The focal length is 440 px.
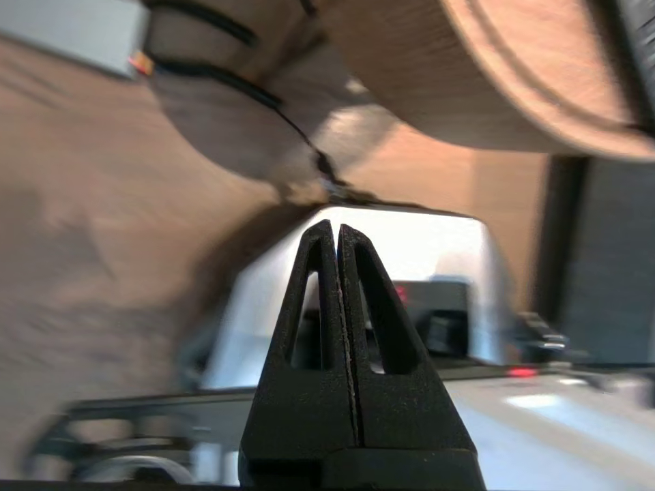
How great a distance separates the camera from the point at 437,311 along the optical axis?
689 mm

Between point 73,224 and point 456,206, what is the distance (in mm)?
763

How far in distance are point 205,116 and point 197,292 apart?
32.6 centimetres

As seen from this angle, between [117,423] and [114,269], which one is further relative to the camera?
[114,269]

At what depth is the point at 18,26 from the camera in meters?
0.603

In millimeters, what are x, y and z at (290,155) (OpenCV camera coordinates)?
(-71, -172, 844)

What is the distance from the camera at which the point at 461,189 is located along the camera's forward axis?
98.1cm

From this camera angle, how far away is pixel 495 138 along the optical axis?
33.9 cm

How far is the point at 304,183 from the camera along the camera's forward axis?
86.0 cm

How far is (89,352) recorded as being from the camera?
2.553 feet

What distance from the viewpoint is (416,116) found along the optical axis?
373 millimetres

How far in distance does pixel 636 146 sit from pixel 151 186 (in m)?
0.700

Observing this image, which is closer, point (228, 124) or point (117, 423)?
point (117, 423)

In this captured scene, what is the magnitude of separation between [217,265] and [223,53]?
0.382 m

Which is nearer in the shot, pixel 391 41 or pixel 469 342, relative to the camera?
pixel 391 41

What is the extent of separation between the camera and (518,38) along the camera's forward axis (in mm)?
262

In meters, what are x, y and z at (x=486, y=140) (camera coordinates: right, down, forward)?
(0.123, -0.082, 0.353)

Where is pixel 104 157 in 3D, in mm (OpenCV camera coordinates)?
(-384, -151, 734)

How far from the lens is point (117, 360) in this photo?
2.617ft

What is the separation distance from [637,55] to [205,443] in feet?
1.265

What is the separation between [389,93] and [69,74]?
596mm
